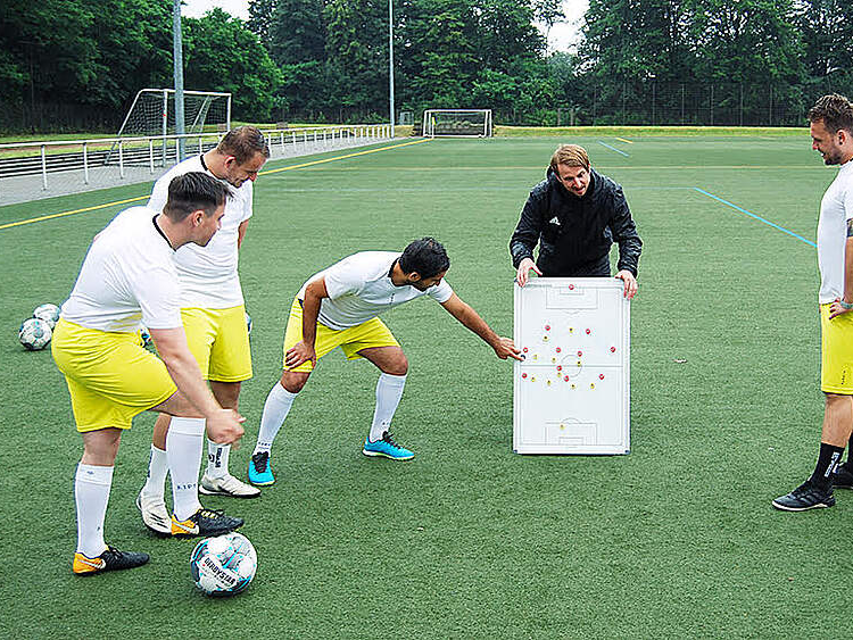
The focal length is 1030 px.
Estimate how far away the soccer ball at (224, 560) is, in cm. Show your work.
Endpoints: (189, 563), (258, 563)
Real size ≈ 26.7 cm
Size in the image = 258 - 189 = 69 px
Distance = focal length * real size / size in the image = 1030 * 26.7 / 69 = 398.6 cm
